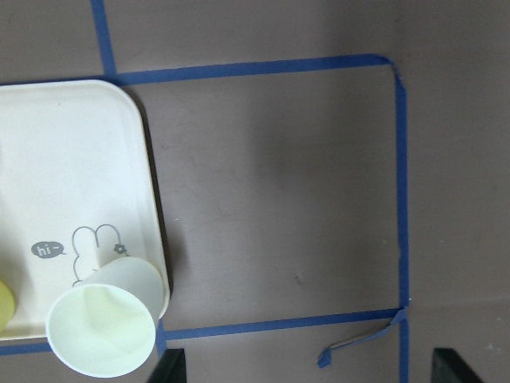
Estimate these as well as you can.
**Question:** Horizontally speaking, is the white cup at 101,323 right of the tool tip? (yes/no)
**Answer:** no

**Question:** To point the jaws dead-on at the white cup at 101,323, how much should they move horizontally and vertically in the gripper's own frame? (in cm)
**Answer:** left 17.0 centimetres, down 6.2 centimetres

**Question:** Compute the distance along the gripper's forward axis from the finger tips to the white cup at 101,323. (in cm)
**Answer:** about 18.5 centimetres

